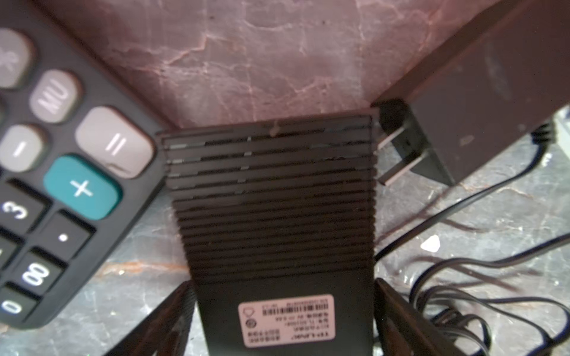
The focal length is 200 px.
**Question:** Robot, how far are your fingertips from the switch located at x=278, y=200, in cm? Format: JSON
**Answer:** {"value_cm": 5.2}

